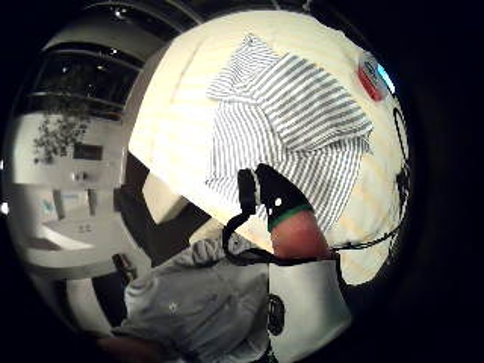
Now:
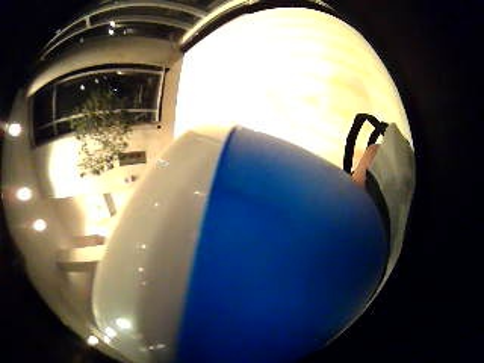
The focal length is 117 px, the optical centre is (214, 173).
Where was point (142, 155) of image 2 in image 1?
[98, 150]
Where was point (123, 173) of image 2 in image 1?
[75, 167]
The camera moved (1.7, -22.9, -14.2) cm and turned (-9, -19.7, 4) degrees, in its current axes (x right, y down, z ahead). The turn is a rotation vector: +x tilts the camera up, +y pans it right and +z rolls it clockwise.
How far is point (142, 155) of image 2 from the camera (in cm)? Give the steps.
In image 1: (98, 150)
Lens distortion: too large to triangulate
Estimated depth ≈ 262.6 cm
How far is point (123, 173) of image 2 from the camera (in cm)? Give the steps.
In image 1: (75, 167)
Lens distortion: too large to triangulate
Estimated depth ≈ 248.3 cm
